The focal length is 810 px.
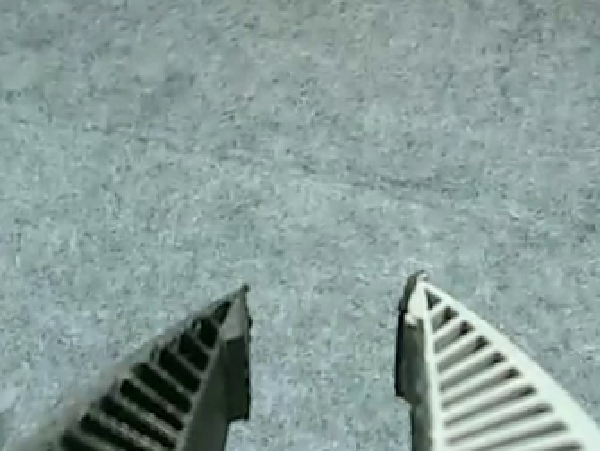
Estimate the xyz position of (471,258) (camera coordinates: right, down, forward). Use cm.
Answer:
(6.2, 1.2, 29.3)

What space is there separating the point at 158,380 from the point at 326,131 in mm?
226

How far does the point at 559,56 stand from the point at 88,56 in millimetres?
210

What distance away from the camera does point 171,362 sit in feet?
0.38

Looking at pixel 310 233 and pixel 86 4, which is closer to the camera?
pixel 310 233

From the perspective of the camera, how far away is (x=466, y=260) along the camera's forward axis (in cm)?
29.3

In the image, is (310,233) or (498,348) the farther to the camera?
(310,233)

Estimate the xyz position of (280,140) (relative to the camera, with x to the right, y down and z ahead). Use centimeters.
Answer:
(-0.8, -3.5, 33.1)

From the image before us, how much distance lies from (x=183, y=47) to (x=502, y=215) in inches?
6.40

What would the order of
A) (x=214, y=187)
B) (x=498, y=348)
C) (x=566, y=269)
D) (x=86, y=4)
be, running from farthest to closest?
1. (x=86, y=4)
2. (x=214, y=187)
3. (x=566, y=269)
4. (x=498, y=348)

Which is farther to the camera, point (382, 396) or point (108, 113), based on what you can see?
point (108, 113)

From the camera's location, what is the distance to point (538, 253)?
0.943 feet

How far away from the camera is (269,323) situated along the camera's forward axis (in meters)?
0.30

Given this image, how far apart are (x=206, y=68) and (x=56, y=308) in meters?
0.12

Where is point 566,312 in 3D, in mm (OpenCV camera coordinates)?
(91, 29, 278)

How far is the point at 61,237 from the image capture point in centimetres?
33.9

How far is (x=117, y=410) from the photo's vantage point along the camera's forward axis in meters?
0.10

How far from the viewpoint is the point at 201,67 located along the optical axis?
1.168ft

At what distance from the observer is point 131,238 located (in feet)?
1.08

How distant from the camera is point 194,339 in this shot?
0.12 metres

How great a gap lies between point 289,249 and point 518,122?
100 millimetres

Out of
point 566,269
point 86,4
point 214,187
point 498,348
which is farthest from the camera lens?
point 86,4

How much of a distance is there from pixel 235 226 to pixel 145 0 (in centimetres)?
13.1
